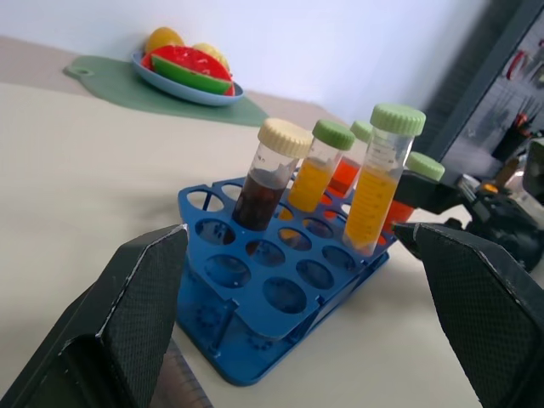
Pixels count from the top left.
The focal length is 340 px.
Operator: Tell me the distance from the viewpoint to the surface at (518, 110). Measure in mm.
Robot: 1218
Operator: Tell me the distance from the camera to the surface at (442, 191). Measure in mm.
Robot: 278
Operator: What's the depth of the surface at (155, 113) in this frame? Measure in mm.
Robot: 471
